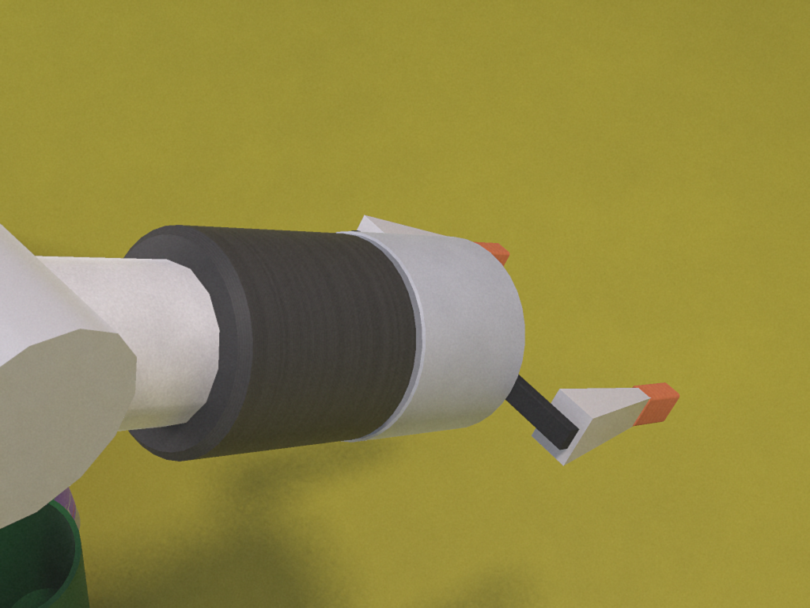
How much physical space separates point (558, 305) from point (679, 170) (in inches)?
6.17

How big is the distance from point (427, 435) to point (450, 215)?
0.585 ft

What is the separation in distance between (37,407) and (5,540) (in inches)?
15.63

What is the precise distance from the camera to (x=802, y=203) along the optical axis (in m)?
0.910

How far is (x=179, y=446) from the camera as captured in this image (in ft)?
1.254

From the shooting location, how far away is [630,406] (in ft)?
1.603

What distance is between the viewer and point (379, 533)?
29.54 inches

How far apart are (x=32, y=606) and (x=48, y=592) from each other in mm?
11

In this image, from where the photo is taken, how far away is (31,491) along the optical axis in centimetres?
33.4

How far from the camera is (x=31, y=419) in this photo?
315 mm

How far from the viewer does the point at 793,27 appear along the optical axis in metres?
1.020

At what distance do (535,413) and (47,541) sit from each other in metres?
0.336

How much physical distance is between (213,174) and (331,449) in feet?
0.788

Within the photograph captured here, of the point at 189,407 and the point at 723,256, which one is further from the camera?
the point at 723,256

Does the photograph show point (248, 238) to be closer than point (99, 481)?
Yes

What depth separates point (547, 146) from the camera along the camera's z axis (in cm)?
93.6

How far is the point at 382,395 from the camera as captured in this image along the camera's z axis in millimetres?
415

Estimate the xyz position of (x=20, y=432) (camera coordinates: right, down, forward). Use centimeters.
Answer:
(-9.5, 3.2, 31.5)

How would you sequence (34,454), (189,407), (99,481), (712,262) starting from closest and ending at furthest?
(34,454) < (189,407) < (99,481) < (712,262)

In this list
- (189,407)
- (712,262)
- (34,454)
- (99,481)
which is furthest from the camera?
(712,262)

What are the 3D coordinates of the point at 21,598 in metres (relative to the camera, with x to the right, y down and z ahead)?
(-0.215, 0.165, 0.716)

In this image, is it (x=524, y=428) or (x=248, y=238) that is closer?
(x=248, y=238)

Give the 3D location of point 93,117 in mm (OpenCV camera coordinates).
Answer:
(-229, -137, 941)
